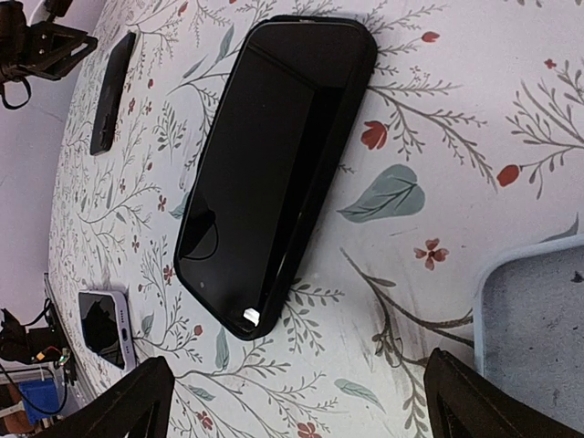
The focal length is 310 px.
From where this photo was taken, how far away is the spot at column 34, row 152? 50.5 cm, roughly.
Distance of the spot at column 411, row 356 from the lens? I'd say 10.1 cm.
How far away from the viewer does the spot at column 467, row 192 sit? Estimated at 9.3 cm.
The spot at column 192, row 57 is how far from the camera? Roughly 19.9 cm from the viewpoint.
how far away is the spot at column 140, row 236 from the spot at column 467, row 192 Roughly 22.5 cm.
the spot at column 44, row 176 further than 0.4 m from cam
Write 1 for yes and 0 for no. 1
